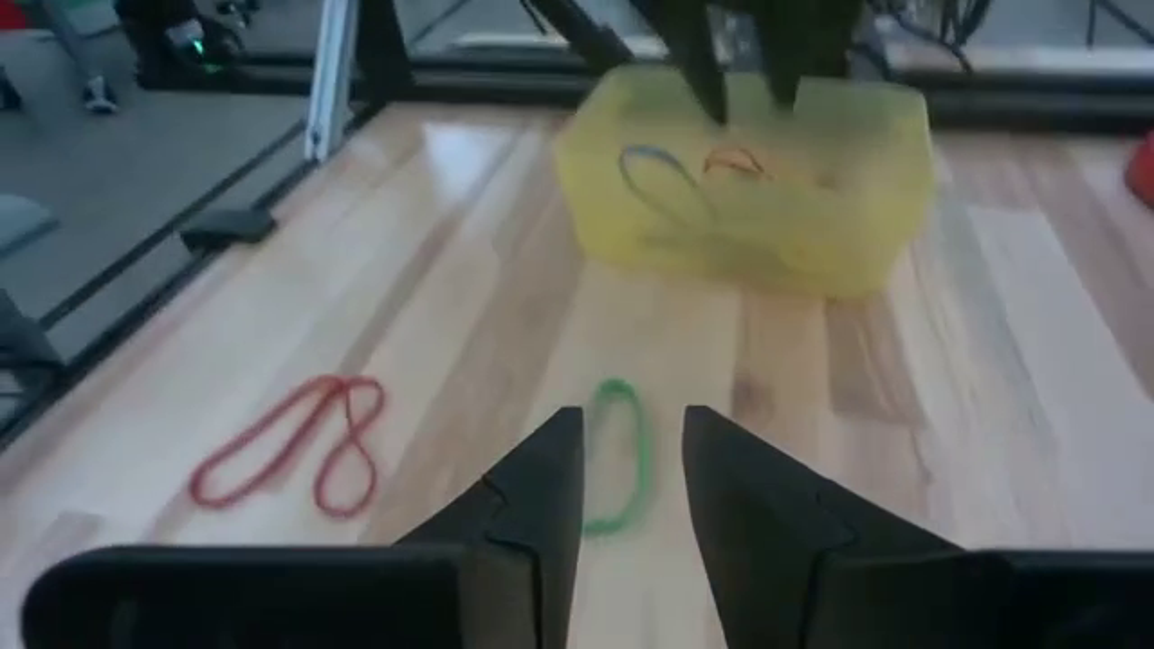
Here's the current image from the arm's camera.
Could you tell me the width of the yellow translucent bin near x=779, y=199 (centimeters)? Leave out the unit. 17.8
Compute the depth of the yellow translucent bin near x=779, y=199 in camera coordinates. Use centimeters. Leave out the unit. 28.3
